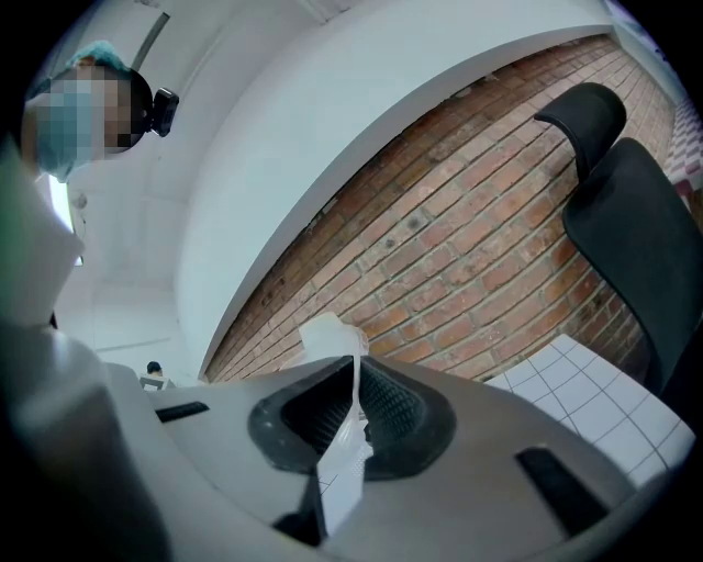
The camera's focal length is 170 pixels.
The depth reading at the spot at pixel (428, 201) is 0.404 meters.
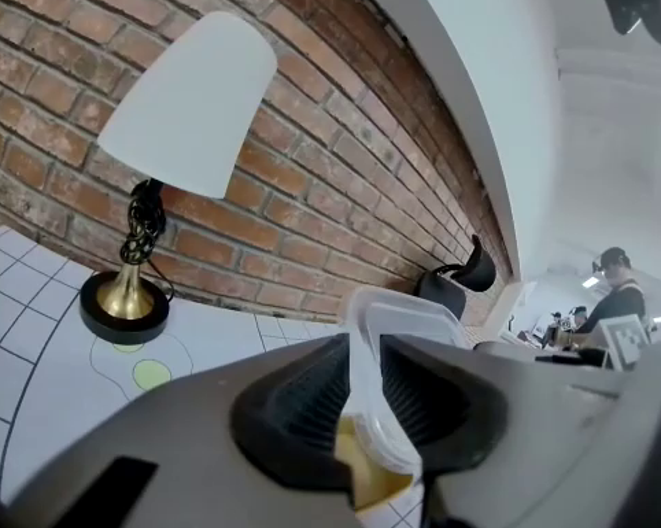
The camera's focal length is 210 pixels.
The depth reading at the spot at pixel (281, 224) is 0.403 meters.
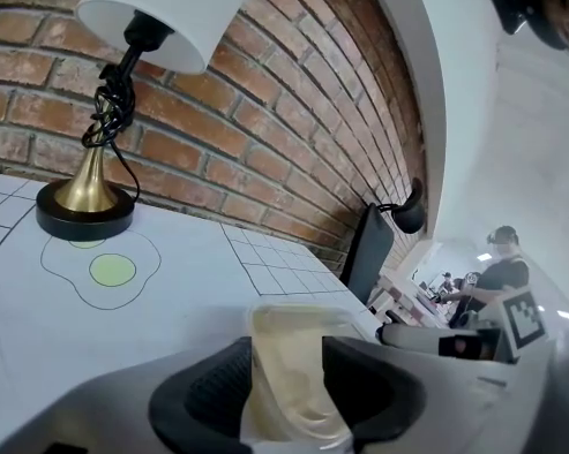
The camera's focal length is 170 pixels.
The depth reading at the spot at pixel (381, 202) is 0.789 meters.
